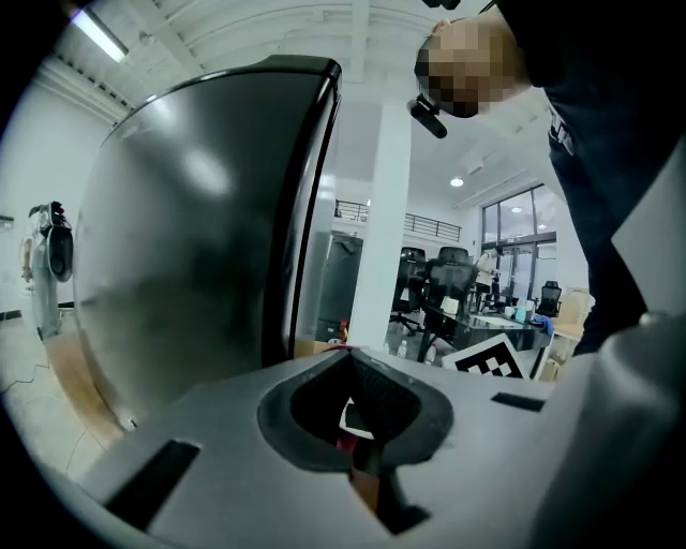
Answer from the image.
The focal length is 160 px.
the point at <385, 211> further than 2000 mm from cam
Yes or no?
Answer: No.
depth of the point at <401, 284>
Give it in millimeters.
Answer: Around 2062 mm.
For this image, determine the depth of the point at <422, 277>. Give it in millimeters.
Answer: Close to 2040 mm.
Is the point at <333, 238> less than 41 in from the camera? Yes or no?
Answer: No.
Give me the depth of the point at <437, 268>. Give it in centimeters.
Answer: The point at <437, 268> sits about 170.1 cm away.
